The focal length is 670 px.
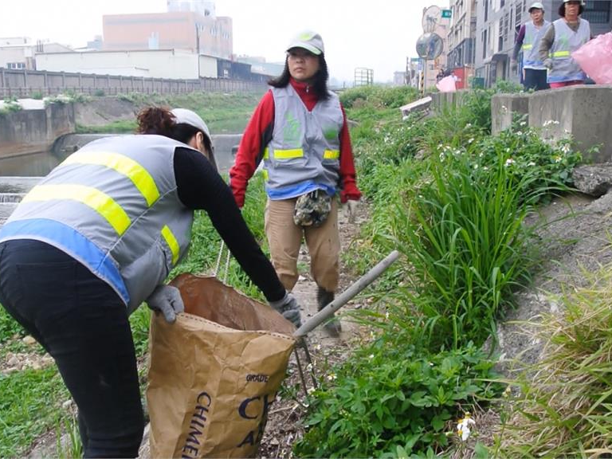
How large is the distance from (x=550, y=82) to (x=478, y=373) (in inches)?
198

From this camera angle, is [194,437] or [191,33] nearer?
[194,437]

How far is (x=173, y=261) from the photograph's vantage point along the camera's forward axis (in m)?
2.32

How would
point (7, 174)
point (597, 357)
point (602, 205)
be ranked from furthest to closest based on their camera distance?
point (7, 174) > point (602, 205) > point (597, 357)

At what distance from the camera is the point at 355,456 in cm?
242

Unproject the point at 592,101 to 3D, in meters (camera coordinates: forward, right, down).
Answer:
(4.33, 1.84, -0.82)

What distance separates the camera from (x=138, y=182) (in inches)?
84.7

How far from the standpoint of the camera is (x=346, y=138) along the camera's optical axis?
394 cm

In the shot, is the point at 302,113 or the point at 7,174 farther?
the point at 7,174

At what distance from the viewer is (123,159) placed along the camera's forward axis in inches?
86.1

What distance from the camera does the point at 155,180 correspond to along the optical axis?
86.5 inches

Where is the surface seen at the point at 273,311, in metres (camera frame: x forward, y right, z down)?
(2.60, -0.13, 0.32)

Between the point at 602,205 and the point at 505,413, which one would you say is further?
the point at 602,205

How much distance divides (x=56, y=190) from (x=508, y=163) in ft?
8.67

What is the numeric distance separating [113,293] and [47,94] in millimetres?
42887

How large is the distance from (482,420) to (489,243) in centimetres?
108

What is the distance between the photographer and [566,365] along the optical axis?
6.91 feet

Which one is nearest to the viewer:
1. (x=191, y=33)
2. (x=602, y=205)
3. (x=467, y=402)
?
(x=467, y=402)

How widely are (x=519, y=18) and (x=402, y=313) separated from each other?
2539 centimetres

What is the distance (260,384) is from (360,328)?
5.70ft

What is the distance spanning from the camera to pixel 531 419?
209 cm

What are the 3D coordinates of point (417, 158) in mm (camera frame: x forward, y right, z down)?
(6285, 1047, -660)

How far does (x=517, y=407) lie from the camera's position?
2.16 metres
